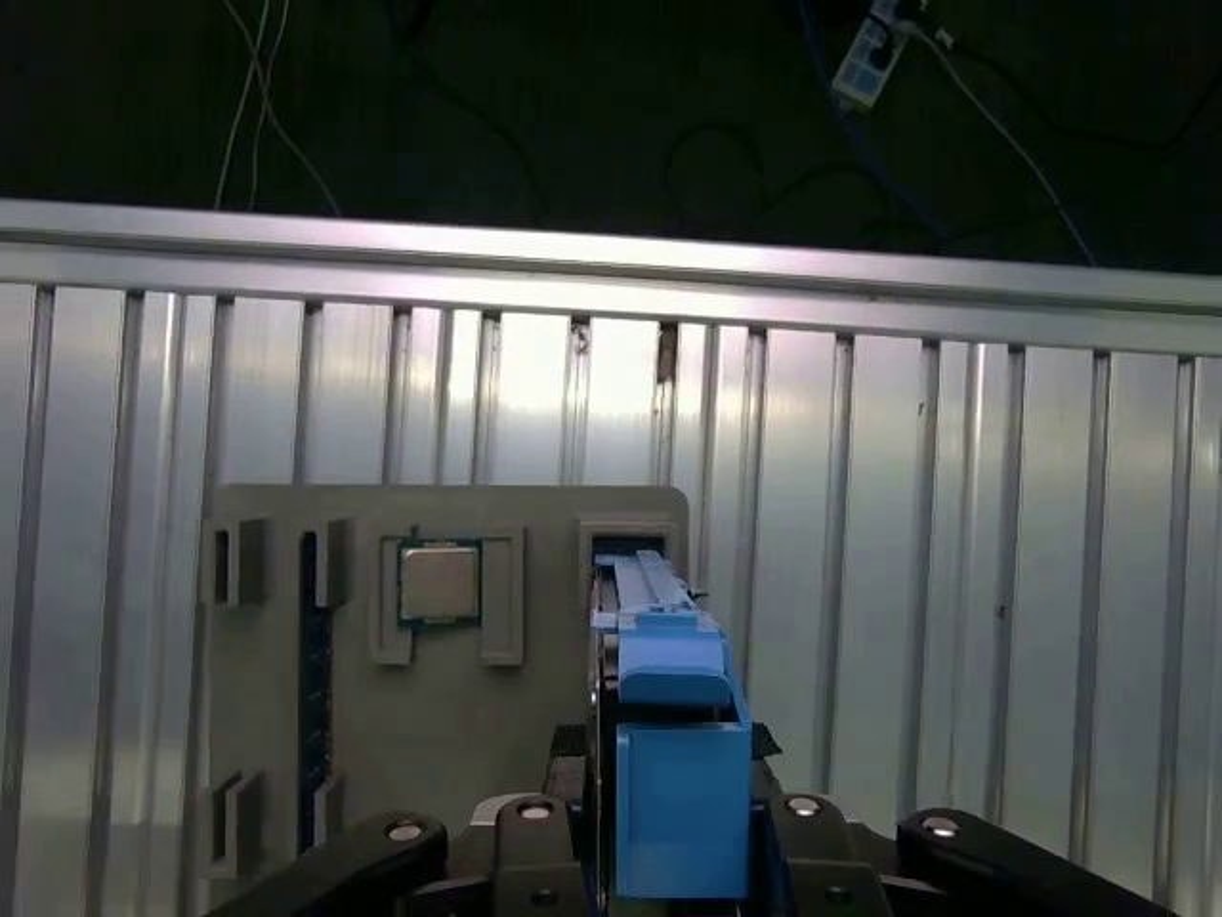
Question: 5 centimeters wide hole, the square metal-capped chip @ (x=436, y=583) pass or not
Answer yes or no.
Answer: yes

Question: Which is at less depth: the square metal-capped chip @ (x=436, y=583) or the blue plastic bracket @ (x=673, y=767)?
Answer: the blue plastic bracket

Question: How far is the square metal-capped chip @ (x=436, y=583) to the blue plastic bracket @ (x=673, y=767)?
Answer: approximately 219 millimeters

